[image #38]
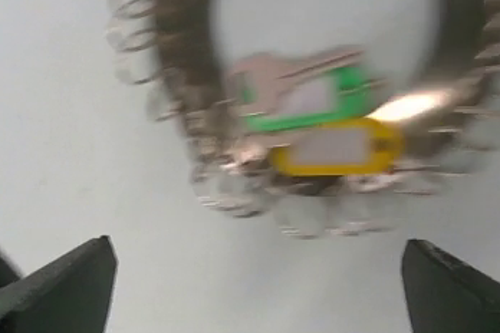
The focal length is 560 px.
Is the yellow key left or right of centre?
Right
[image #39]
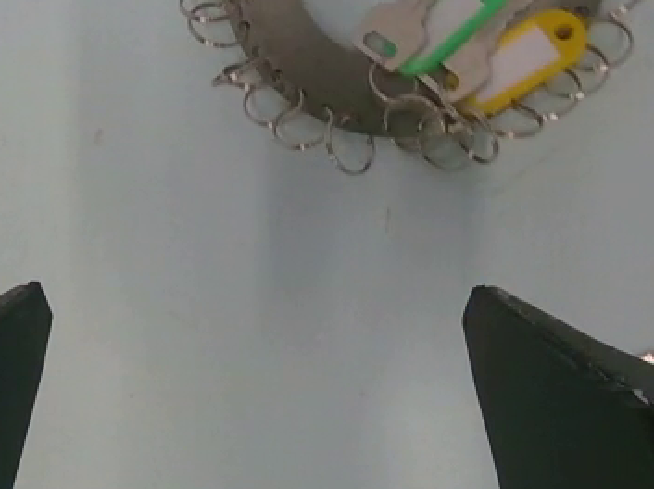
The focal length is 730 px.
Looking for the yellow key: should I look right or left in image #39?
Right
